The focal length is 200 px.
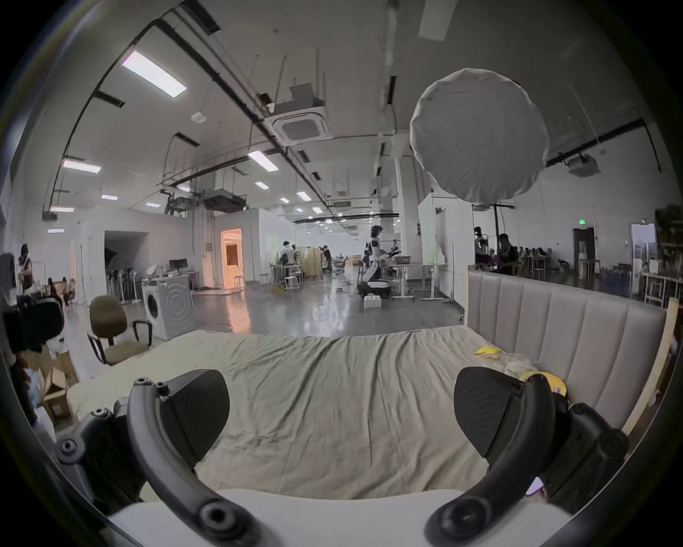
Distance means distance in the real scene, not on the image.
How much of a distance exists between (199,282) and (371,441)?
27.236 ft

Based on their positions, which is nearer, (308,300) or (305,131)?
(305,131)

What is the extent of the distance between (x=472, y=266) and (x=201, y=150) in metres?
8.304

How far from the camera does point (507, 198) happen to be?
91.6cm

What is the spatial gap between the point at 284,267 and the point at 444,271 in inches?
190.57

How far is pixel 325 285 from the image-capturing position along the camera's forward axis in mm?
6590

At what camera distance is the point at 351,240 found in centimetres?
759.1

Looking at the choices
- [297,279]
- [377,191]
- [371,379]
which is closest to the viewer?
[371,379]

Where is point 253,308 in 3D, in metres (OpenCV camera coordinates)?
(-1.961, 0.764, 4.178)

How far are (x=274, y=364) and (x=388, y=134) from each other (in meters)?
7.076

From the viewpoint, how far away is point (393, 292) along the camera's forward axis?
459.0 cm

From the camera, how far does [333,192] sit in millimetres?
8070

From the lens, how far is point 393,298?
4090 mm

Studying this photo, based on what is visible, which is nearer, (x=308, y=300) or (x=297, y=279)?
(x=308, y=300)

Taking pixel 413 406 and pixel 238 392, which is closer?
pixel 413 406

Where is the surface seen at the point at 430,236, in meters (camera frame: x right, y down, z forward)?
(1.866, -0.790, 3.963)

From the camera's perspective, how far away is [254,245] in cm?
709.1

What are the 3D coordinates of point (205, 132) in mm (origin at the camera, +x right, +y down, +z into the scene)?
(-4290, -4434, 4362)

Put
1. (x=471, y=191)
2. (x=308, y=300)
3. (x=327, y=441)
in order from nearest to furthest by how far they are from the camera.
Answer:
(x=327, y=441)
(x=471, y=191)
(x=308, y=300)

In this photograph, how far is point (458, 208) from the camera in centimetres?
278.1

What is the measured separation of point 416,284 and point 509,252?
2694 mm

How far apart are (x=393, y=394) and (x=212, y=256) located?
27.830ft

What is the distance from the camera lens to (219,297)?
17.816ft
